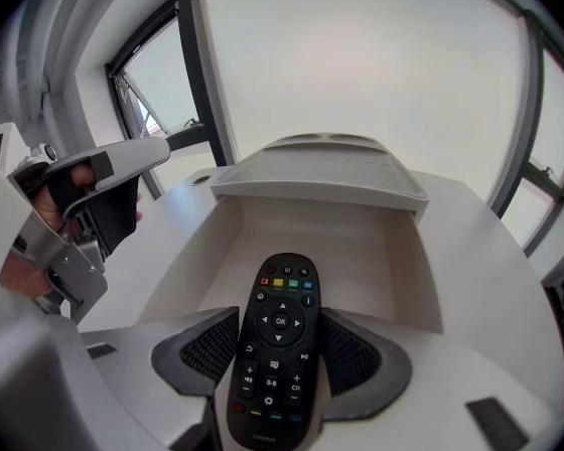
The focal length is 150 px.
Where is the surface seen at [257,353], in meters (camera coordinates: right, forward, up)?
(-0.017, 0.084, -0.088)

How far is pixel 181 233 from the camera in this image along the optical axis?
0.796 ft

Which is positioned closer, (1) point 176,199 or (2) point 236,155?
(1) point 176,199

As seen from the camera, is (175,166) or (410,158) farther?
(175,166)

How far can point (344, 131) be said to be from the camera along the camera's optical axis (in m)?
0.602

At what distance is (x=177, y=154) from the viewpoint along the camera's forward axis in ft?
2.959

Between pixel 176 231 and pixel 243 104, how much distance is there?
71.3 centimetres

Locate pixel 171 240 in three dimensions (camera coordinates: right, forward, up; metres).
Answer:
(-0.195, 0.232, -0.024)

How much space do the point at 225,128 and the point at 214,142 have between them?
9.2 centimetres

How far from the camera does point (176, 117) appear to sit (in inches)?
36.64

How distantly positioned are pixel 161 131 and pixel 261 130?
3.595 feet

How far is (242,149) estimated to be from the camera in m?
0.789

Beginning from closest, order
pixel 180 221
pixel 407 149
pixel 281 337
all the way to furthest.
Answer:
pixel 281 337 → pixel 180 221 → pixel 407 149

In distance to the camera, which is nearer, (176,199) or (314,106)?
(176,199)

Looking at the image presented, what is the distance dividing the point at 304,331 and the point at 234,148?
2.922 feet

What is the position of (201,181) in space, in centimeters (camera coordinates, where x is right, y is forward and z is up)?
(-23.5, 41.1, 13.2)

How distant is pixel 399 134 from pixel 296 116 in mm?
471

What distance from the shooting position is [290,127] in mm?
658

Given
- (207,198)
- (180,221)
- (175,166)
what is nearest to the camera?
(180,221)

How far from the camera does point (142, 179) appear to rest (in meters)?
1.008

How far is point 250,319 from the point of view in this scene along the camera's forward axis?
3.87 inches

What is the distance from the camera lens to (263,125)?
0.679 m

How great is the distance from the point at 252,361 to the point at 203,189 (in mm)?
386
